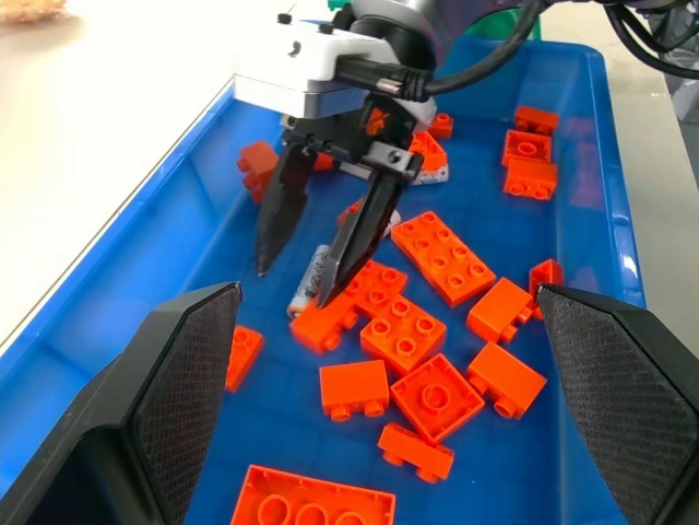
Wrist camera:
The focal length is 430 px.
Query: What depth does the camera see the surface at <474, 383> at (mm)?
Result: about 189 mm
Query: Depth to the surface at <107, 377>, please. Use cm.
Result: about 6.2 cm
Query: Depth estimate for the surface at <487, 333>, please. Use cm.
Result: about 20.6 cm
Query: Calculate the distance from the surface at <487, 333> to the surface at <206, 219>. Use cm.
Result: about 16.6 cm
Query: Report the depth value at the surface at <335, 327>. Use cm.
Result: about 21.3 cm
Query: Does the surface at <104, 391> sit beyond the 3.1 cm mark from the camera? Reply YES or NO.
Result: YES
